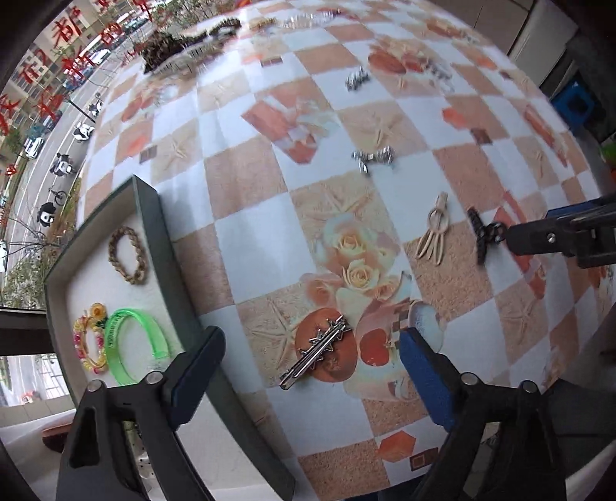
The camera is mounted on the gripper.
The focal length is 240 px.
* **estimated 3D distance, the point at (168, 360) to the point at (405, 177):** 9.4 in
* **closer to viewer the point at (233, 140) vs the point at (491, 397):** the point at (491, 397)
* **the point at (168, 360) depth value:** 6.0 in
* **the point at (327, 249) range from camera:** 6.5 in
